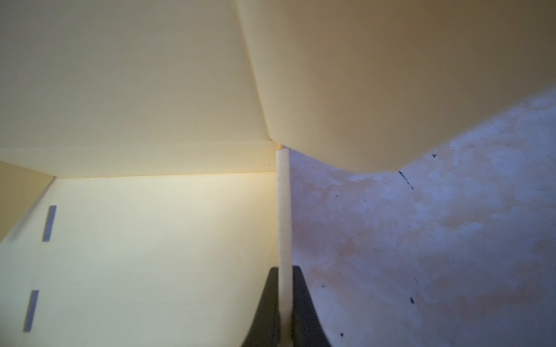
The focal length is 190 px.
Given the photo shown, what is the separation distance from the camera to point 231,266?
11.2 centimetres

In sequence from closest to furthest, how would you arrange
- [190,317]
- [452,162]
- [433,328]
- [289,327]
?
1. [289,327]
2. [190,317]
3. [433,328]
4. [452,162]

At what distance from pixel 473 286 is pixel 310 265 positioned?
11.8 cm

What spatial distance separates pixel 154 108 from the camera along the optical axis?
63mm

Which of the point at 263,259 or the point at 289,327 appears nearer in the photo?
the point at 289,327

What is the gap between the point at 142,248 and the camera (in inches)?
4.82

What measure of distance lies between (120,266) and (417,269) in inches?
8.26

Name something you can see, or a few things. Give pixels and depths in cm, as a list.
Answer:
- sheet [135, 240]: 12.4 cm

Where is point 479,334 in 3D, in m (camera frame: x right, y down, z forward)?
(0.127, 0.100, 0.125)

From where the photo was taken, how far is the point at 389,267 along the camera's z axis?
160 millimetres

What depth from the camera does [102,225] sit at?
0.129 metres

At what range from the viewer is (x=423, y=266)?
153 mm

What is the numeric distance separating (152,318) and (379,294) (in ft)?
0.516

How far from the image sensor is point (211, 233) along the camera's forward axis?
0.119 metres

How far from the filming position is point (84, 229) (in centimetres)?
12.8

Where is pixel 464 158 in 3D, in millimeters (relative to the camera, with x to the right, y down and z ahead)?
(168, -9, 179)

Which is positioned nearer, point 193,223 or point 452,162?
point 193,223
